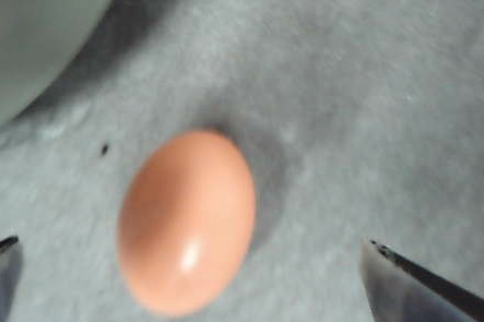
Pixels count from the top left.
**Question:** If the end effector wanted to touch the egg at (188, 222), how should it shift along each of its own axes? Reply in plain English.
**Answer:** The egg at (188, 222) is 0.4 centimeters to the left, 0.1 centimeters up and 1.4 centimeters forward.

